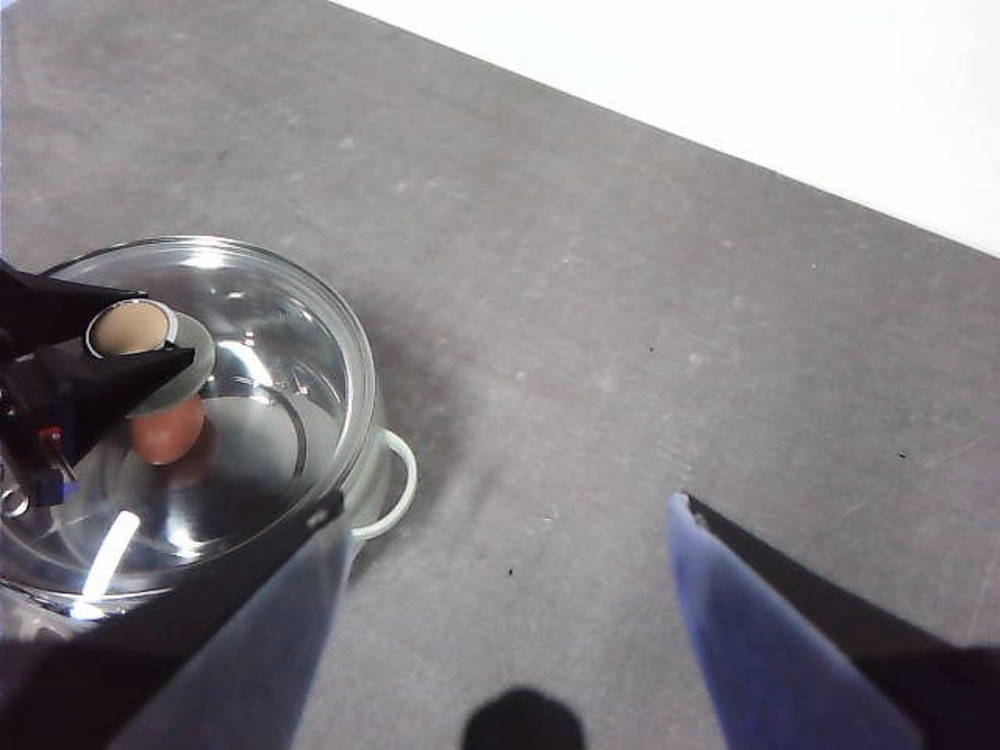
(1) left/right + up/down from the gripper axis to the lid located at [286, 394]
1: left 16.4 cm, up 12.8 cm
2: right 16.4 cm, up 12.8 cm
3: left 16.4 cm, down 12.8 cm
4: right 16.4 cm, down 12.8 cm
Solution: 3
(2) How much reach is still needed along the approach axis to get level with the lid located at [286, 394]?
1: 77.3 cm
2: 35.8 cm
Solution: 2
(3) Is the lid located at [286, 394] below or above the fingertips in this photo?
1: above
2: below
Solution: 1
